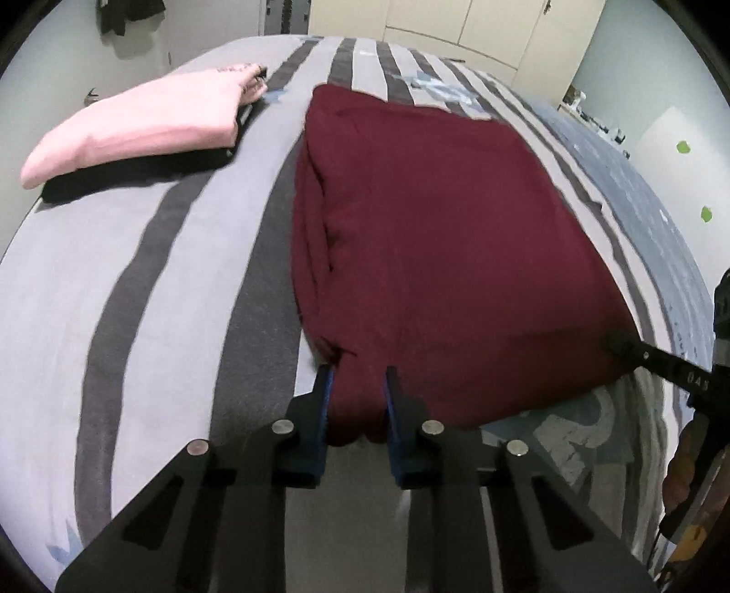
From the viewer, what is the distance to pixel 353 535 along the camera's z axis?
0.275 feet

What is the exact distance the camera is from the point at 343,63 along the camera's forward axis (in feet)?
1.196

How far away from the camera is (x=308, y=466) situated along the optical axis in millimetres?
62

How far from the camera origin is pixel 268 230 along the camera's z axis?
0.154 m

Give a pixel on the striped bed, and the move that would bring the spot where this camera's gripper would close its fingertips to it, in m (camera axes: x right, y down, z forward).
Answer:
[151,292], offset (-0.114, -0.037, -0.007)

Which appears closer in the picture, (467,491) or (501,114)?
(467,491)

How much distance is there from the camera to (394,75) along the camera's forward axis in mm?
363

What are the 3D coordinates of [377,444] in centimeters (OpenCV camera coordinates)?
(0.8, 6.3, 10.8)

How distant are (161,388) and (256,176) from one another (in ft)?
0.491

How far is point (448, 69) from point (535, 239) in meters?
0.599

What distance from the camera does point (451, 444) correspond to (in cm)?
6.5

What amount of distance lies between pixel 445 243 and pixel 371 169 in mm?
78

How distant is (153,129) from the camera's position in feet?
0.489

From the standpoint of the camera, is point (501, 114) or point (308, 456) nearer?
point (308, 456)

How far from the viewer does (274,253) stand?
0.484 ft

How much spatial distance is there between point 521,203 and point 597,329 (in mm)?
123

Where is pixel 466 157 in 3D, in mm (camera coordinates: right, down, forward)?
(99, -129, 222)

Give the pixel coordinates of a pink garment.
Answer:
(137, 123)
